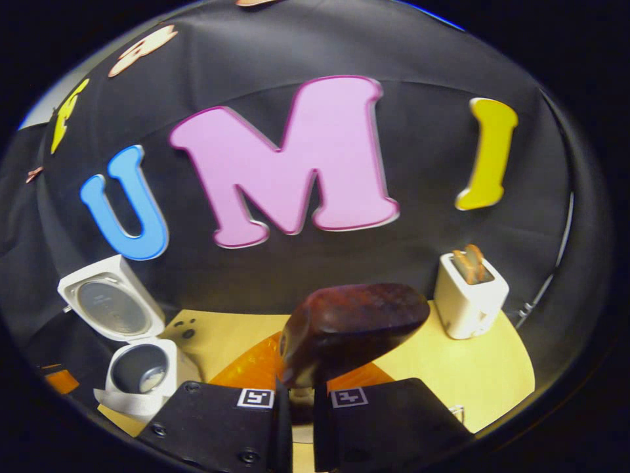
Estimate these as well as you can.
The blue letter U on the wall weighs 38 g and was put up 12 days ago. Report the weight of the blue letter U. 38 g
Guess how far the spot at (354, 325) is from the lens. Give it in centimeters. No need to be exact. approximately 5 cm
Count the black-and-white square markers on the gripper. Two markers
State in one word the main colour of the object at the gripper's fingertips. Brown
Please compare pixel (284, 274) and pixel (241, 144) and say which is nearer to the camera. pixel (241, 144)
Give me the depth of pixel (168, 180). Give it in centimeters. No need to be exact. approximately 32 cm
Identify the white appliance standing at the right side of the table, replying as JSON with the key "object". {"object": "toaster"}
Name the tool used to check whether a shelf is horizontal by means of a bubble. A spirit level
